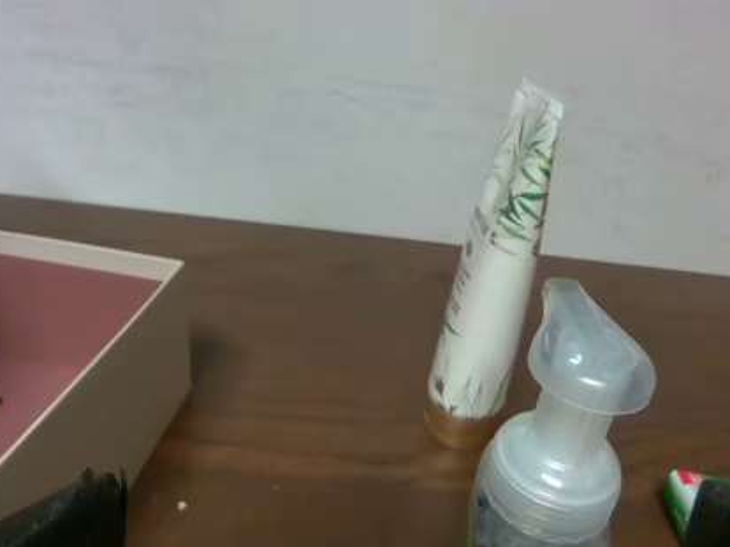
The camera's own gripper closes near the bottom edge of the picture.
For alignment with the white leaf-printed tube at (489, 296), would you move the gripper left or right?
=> Hmm, right.
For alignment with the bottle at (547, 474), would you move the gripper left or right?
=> The bottle at (547, 474)? right.
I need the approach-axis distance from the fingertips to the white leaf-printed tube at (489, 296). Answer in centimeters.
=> 20 centimeters forward.
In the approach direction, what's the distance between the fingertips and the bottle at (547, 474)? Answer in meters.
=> 0.06 meters.
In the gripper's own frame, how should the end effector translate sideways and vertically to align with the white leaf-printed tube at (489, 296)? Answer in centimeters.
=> You'd move 4 centimeters right and 4 centimeters down.
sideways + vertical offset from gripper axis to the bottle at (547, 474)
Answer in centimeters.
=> It's 4 centimeters right and 4 centimeters down.
